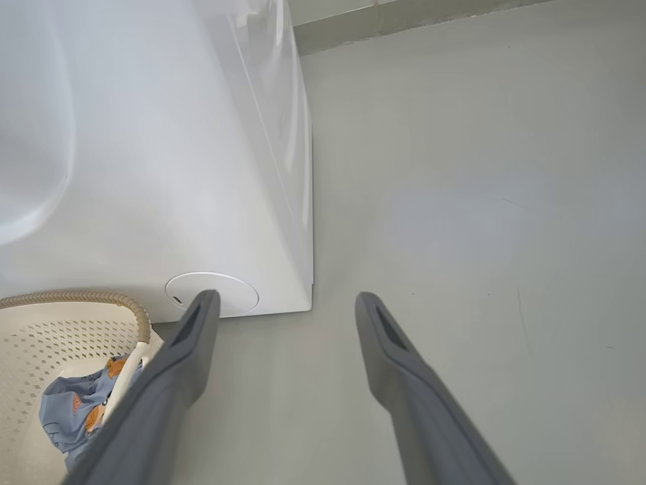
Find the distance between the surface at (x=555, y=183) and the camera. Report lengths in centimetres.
50.4 centimeters

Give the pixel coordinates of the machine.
(x=144, y=133)

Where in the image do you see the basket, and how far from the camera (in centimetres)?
(x=3, y=343), 38.6 centimeters

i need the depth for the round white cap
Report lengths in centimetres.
38.3 centimeters

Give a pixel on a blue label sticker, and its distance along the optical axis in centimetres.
I don't see any blue label sticker in this image.

